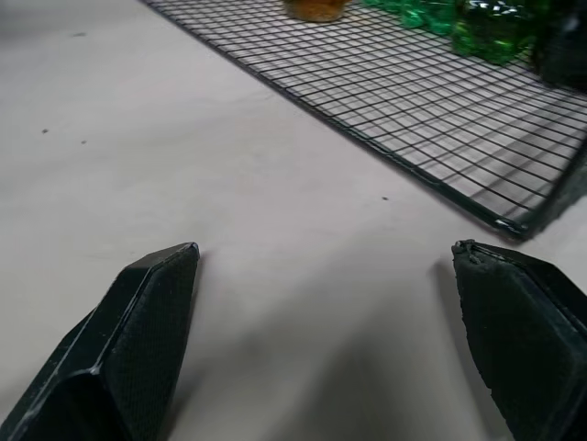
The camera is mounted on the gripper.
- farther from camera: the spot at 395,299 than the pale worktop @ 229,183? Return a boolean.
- False
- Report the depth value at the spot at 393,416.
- Around 8.2cm
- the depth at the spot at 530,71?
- Around 22.6cm
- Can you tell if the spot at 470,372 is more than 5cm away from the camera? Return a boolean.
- True
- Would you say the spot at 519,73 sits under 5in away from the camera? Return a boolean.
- False
